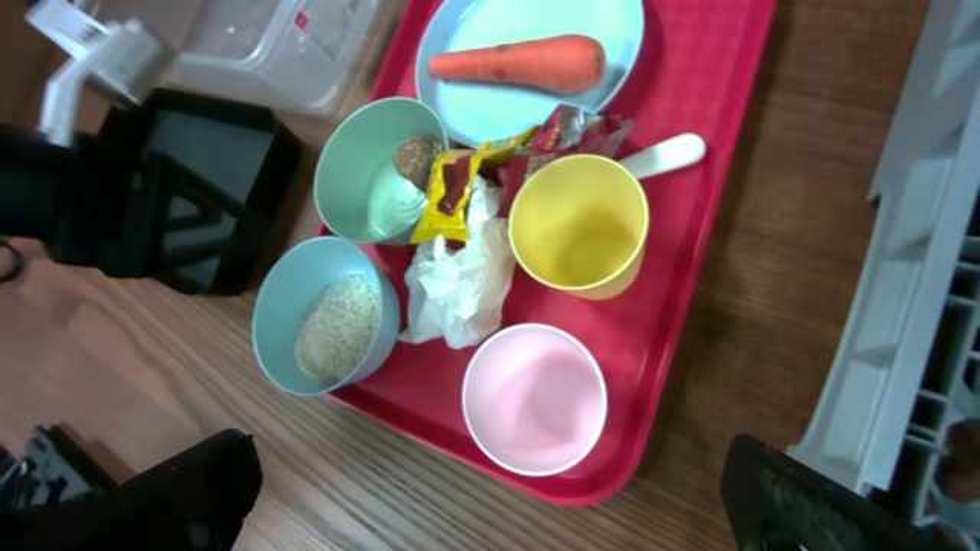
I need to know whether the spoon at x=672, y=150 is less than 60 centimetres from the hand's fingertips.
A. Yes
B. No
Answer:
A
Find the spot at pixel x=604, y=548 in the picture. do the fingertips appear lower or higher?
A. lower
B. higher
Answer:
B
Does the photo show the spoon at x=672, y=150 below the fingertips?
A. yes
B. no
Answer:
B
